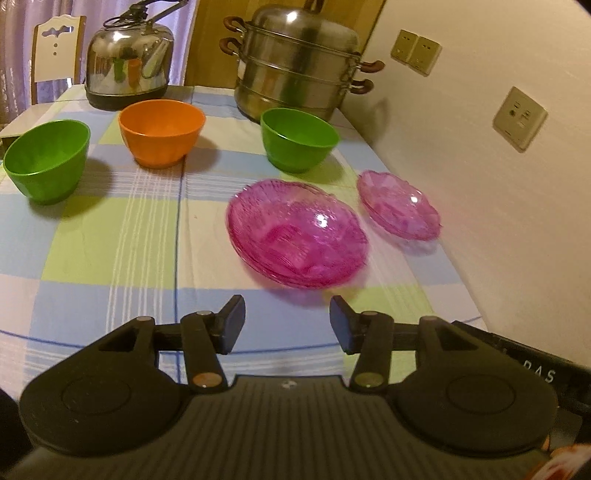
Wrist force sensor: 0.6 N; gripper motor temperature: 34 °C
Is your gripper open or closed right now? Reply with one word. Open
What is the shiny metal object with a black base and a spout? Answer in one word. Kettle
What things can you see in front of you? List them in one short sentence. I can see a kettle, a steamer pot, two green bowls, an orange bowl, two pink dishes, a chair and wall sockets around a checked tablecloth.
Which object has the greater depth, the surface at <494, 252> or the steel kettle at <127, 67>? The steel kettle at <127, 67>.
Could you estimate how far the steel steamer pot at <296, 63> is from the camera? 19.2 in.
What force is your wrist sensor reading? It reads 0.6 N.
